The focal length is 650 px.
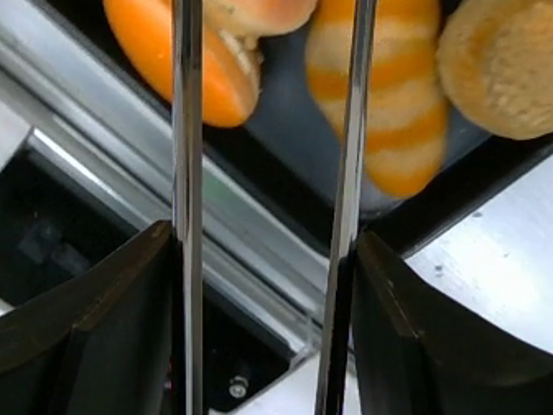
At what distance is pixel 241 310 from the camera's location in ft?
1.266

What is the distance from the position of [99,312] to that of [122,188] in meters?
0.276

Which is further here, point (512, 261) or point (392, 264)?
point (512, 261)

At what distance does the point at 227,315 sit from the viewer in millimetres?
387

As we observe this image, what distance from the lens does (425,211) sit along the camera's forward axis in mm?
319

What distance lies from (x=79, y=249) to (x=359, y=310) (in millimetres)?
281

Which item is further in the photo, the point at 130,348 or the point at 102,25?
the point at 102,25

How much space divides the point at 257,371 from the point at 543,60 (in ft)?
0.820

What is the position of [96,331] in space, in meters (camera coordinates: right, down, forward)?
(-0.024, 0.017, 0.088)

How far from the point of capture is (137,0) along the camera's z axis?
0.831 ft

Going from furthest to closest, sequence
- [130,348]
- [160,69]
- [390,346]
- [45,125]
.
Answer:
[45,125], [160,69], [130,348], [390,346]

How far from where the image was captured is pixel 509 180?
0.291m

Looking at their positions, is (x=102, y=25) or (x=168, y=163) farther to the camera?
(x=168, y=163)

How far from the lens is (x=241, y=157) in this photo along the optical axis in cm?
31.8

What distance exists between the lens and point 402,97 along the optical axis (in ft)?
0.877

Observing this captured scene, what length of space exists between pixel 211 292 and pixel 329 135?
0.402 feet

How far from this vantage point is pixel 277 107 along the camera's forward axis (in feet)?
1.036

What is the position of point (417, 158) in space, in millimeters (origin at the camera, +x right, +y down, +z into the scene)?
(63, -22, 285)

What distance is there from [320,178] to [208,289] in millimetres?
99

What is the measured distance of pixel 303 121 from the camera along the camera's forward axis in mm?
317

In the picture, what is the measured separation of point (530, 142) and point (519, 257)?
0.078 metres

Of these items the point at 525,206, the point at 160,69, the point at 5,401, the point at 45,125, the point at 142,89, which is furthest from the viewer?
the point at 45,125

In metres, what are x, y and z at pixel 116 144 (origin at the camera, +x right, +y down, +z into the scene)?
(-0.089, -0.036, 0.362)
